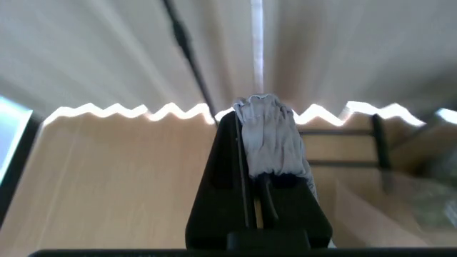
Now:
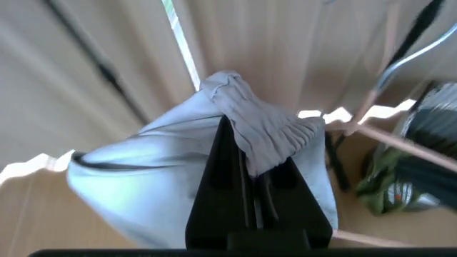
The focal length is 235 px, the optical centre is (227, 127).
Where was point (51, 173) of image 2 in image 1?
[97, 119]
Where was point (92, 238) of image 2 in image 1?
[129, 186]
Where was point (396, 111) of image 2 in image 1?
out of view
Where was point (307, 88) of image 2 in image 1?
[376, 78]
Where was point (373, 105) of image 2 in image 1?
[447, 107]
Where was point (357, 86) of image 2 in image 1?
[436, 84]
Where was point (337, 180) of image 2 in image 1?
[381, 181]
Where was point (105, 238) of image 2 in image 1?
[140, 188]
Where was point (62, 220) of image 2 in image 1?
[104, 164]
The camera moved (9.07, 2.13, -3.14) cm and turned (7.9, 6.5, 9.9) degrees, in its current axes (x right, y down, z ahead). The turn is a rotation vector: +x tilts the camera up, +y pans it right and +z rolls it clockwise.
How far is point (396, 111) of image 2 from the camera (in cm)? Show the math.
Match in image 1: out of view, so can't triangulate
Depth ≈ 125.0 cm
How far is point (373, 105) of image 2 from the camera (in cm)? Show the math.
Match in image 1: (447, 107)
Lens distortion: small
Corrected for the turn = (447, 107) rotated by (-7.9, -6.5, -9.9) degrees = (396, 108)
Disparity in x = 396 - 373 = 23 px
Pixels from centre = 396 - 227 = 169 px
Depth = (focal length × move right - pixels from centre × move ahead) / disparity = (235 × 9.07 - 169 × (-3.14)) / 23 = (2131.45 - (-530.66)) / 23 = 2662.11 / 23 = 115.7 cm
